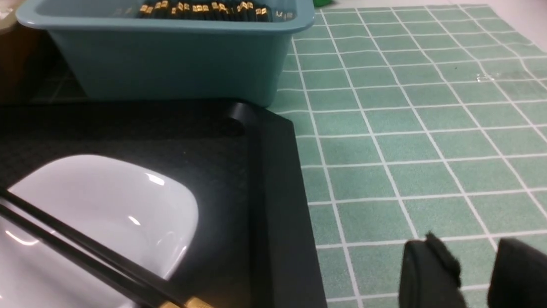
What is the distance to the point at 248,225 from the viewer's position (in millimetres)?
299

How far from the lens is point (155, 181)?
0.283 meters

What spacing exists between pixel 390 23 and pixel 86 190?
43.6 cm

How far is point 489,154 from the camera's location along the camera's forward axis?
35.9cm

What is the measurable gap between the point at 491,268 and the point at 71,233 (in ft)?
0.805

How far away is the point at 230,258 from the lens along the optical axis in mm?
278

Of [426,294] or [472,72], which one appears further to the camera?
[472,72]

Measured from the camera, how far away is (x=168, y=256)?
0.818 ft

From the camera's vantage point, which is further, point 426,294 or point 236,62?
point 236,62

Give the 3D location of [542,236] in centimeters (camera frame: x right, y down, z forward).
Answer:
(17.9, 5.5, 29.0)

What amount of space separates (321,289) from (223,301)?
61mm

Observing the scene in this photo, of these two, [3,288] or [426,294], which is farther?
[3,288]

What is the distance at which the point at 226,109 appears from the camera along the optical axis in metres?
0.395

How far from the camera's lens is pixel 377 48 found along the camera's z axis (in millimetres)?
517

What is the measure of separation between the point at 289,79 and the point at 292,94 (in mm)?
30

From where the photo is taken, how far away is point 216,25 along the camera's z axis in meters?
0.338

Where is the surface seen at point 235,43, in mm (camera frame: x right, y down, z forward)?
(-29, -86, 352)
